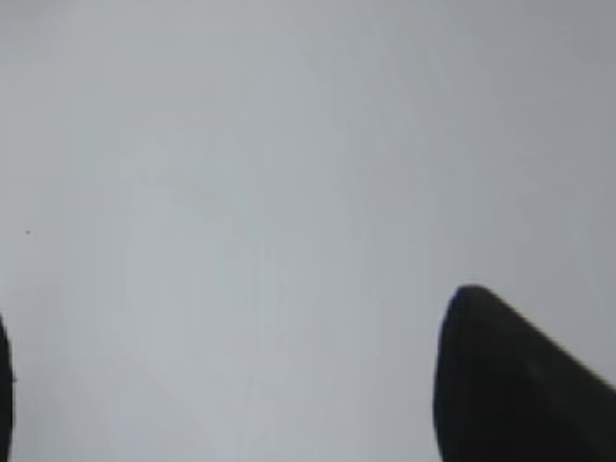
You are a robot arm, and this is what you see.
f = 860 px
Let me know the depth of pixel (313, 325). Round it. 30 centimetres
Which one is less deep in the scene, pixel (288, 249) or pixel (198, 59)? pixel (288, 249)
Is pixel (129, 48) further back in the scene than pixel (27, 300)? Write 1 for yes and 0 for no. 1
